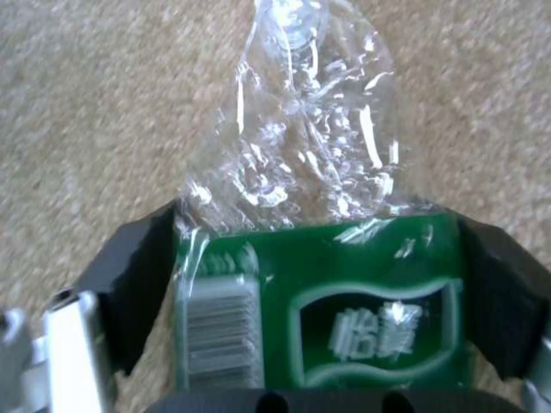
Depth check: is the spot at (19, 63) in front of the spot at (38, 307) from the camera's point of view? No
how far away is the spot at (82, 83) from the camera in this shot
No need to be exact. ~147 millimeters
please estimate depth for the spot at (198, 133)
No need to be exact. ~134 millimeters
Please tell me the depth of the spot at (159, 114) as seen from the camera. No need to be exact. ~138 millimeters
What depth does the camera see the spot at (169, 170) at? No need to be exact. ~130 millimeters
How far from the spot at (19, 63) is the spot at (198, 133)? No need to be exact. ~112 millimeters
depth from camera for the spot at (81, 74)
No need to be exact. ~148 millimeters
